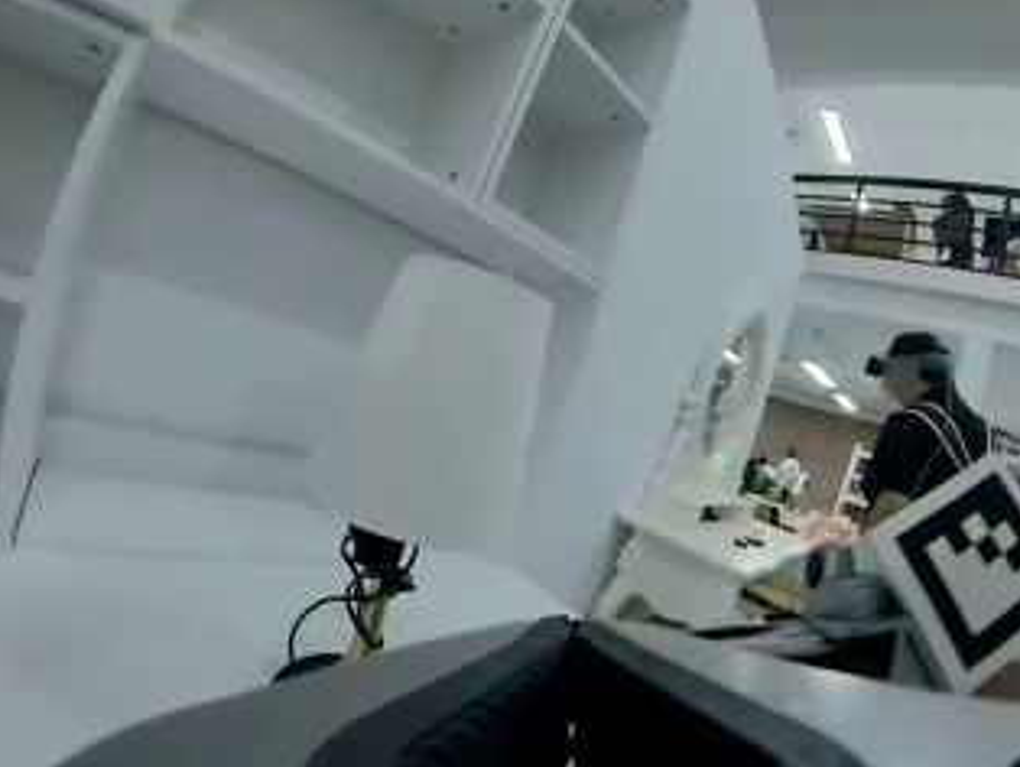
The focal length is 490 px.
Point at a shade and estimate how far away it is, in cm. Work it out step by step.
Pixel: (423, 446)
Edge pixels: (403, 541), (450, 262)
Span in pixels = √((450 − 403)² + (541 − 262)²) = 283 px
True span ≈ 17.3 cm
Distance from the camera = focal length × true span ÷ span in pixels = 490 × 17.3 ÷ 283 = 30.0 cm
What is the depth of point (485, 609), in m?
0.650
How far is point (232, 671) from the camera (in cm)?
34.5
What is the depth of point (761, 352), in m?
2.158
